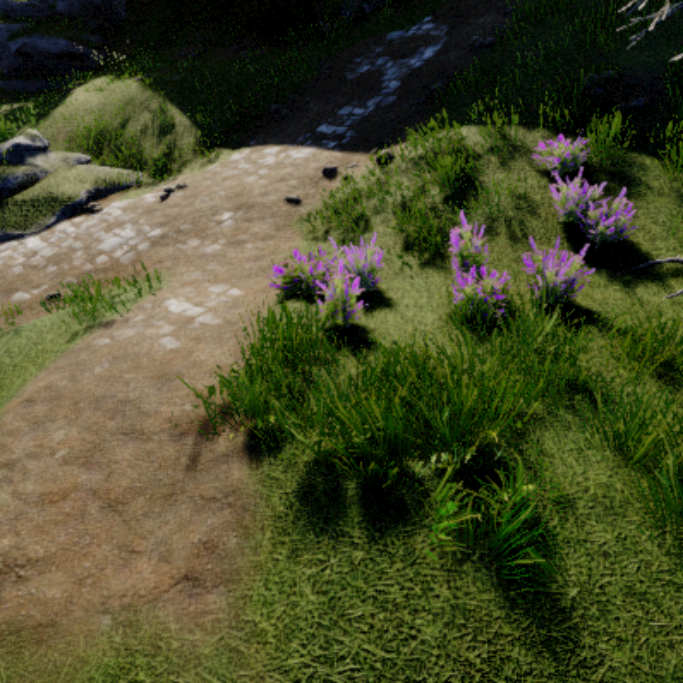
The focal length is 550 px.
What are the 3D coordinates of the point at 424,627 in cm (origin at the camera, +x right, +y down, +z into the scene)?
(44, 148, 300)

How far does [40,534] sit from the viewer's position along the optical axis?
12.8 ft

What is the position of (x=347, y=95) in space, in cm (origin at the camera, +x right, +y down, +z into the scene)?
(13, -551, 1185)

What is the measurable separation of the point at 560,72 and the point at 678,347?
6279mm

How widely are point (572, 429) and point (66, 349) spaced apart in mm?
5216

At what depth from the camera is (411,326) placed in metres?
5.49

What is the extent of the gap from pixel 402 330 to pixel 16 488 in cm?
349

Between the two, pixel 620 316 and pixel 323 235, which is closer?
pixel 620 316

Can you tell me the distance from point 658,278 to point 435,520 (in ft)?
13.2

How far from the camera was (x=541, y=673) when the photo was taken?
9.16 ft

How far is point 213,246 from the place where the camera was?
28.8 ft

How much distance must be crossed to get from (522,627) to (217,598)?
67.7 inches

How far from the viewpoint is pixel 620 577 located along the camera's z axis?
9.99 feet

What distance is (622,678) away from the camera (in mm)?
2745

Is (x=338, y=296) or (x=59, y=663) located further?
(x=338, y=296)

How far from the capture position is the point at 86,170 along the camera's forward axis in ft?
40.3

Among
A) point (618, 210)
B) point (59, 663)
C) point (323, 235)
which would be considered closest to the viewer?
point (59, 663)

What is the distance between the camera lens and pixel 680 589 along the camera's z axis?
9.79 feet

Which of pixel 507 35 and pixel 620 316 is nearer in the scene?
pixel 620 316

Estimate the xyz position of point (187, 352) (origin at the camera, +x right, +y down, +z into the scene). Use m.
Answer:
(-1.55, 0.09, 5.56)

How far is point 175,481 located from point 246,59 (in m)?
13.7

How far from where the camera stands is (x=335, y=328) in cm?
558

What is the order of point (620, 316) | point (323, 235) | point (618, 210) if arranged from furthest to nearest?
point (323, 235)
point (618, 210)
point (620, 316)
